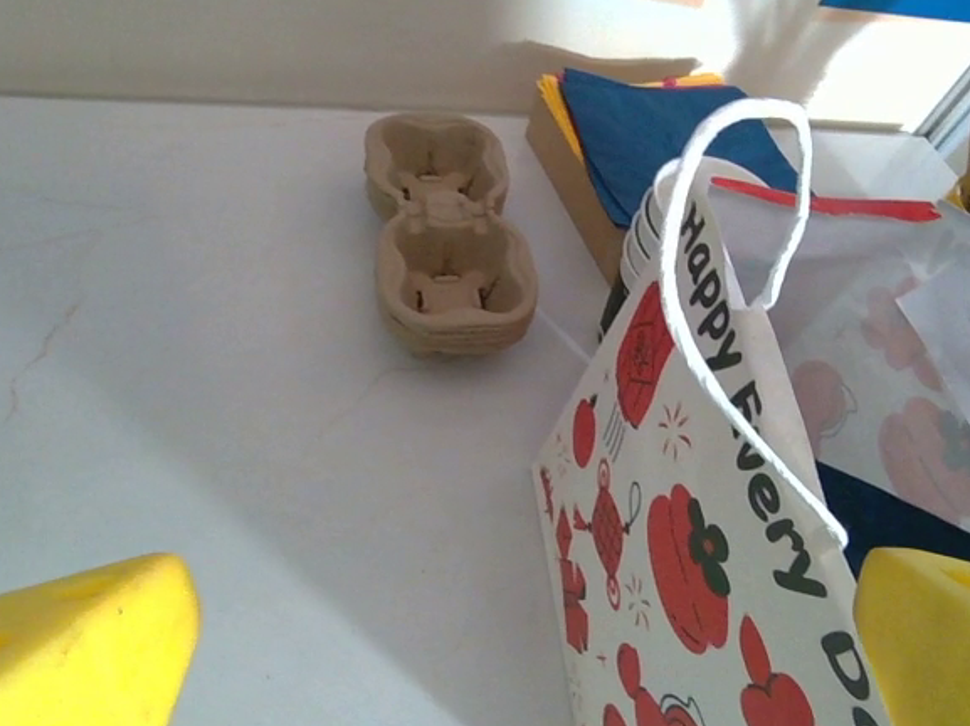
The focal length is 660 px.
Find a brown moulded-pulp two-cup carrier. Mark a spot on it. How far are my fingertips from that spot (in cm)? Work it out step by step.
Where the fingertips would meet: at (524, 586), depth ≈ 9.4 cm
Brown moulded-pulp two-cup carrier: at (454, 269), depth ≈ 48.6 cm
Forward = object depth - fingertip depth = 48.6 - 9.4 = 39.2 cm
Right of the fingertips ≈ -4.5 cm
Down from the fingertips ≈ -8.7 cm
Total distance = sqrt(forward^2 + right^2 + down^2) = sqrt(39.2^2 + (-4.5)^2 + (-8.7)^2) = 40.4 cm
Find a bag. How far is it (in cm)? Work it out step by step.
Position in the image: (910, 320)
Opposite edges: (911, 202), (911, 501)
Span in the image = 501 - 202 = 299 px
Real span ≈ 13.0 cm
Distance = focal length * real span / span in the image = 660 * 13.0 / 299 = 28.7 cm
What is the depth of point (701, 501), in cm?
21.9
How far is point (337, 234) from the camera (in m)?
0.53
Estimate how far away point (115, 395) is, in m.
0.41
